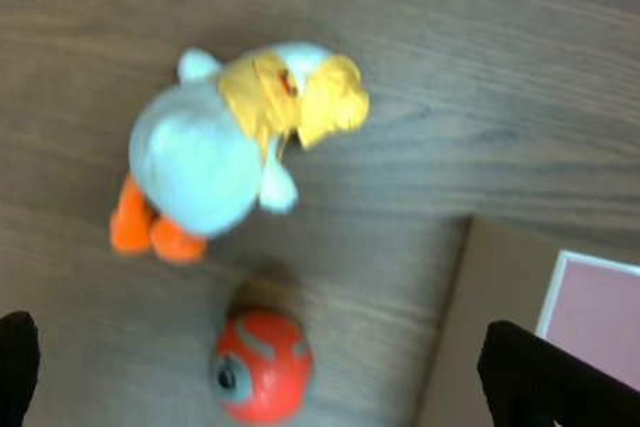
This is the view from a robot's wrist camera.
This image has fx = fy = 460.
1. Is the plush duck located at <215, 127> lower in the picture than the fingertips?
No.
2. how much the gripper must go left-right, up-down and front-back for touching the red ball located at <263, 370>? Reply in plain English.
Estimate: 0.1 centimeters to the right, 11.9 centimeters down and 9.4 centimeters forward.
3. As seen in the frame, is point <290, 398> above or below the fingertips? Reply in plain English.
In the frame, point <290, 398> is below the fingertips.
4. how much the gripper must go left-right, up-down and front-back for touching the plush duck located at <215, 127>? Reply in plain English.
Estimate: 2.1 centimeters to the left, 0.2 centimeters up and 12.2 centimeters forward.
